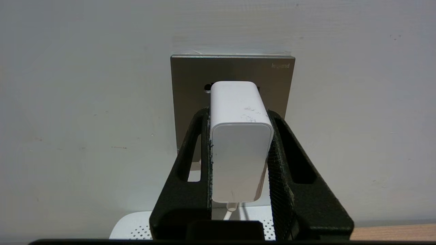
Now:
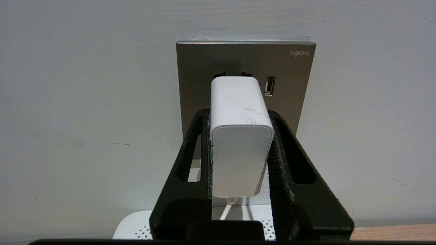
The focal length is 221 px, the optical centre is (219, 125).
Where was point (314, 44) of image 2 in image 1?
[293, 58]
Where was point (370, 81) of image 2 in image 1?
[346, 91]
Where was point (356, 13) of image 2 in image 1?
[330, 31]
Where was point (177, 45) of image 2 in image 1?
[172, 58]
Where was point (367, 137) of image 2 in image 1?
[346, 142]
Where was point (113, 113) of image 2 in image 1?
[113, 119]
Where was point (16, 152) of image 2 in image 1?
[21, 155]
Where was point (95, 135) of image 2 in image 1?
[95, 139]
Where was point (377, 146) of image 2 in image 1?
[357, 151]
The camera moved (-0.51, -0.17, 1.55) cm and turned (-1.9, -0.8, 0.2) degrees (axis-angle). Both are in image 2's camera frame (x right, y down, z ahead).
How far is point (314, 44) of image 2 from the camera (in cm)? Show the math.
Match in image 1: (293, 58)
Lens distortion: small
With the camera's turn undone = (293, 58) rotated by (1.9, 0.8, -0.2) degrees = (297, 49)
Disparity in x = 297 - 314 = -17 px
Pixels from centre = 297 - 219 = 78 px
Depth = (focal length · move right - pixels from centre · move ahead) / disparity = (221 · (-0.51) - 78 · 1.55) / (-17) = (-112.71 - 120.9) / (-17) = -233.61 / (-17) = 13.7 cm
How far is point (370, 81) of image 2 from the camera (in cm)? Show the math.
Match in image 1: (346, 91)
Lens distortion: small
With the camera's turn undone = (346, 91) rotated by (1.9, 0.8, -0.2) degrees = (351, 83)
Disparity in x = 351 - 370 = -19 px
Pixels from centre = 351 - 219 = 132 px
Depth = (focal length · move right - pixels from centre · move ahead) / disparity = (221 · (-0.51) - 132 · 1.55) / (-19) = (-112.71 - 204.6) / (-19) = -317.31 / (-19) = 16.7 cm
